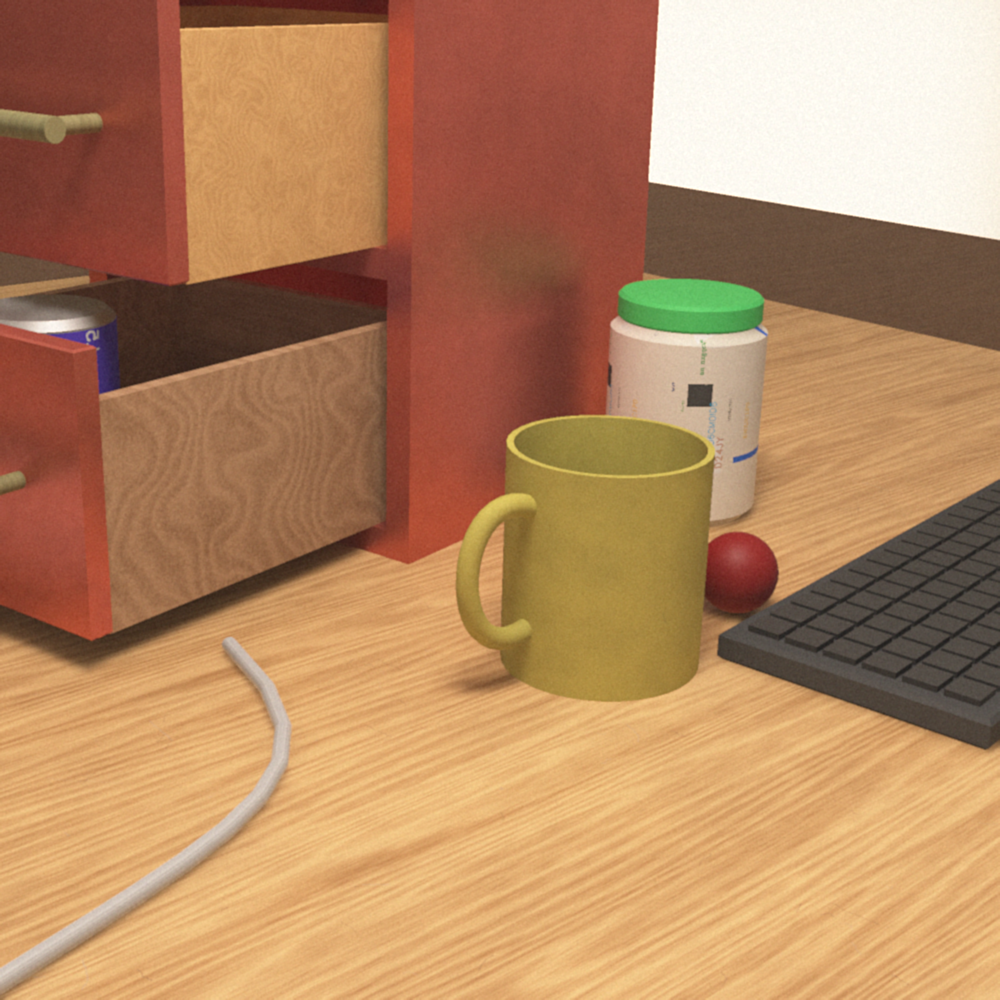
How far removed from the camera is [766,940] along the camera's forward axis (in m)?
0.511

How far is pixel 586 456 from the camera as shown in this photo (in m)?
0.725

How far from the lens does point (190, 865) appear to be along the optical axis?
21.11 inches

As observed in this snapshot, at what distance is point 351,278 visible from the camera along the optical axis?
1.069 metres

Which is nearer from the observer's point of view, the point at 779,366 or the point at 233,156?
the point at 233,156

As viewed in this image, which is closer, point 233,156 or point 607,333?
point 233,156

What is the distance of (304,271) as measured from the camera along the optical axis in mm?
1029

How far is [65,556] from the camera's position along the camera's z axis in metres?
0.669

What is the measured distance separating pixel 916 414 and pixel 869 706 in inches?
19.19

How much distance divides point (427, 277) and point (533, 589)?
18.9 cm

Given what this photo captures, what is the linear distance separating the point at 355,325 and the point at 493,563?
0.490ft

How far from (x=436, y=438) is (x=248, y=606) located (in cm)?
13.3

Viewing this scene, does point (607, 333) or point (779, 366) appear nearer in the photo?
point (607, 333)

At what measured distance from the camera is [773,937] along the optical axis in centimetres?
51.3

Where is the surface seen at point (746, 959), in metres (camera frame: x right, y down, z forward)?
(0.079, 0.147, 0.501)

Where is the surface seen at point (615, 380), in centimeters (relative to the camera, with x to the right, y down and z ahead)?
(6.4, -6.7, 87.1)

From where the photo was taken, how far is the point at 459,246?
2.589ft
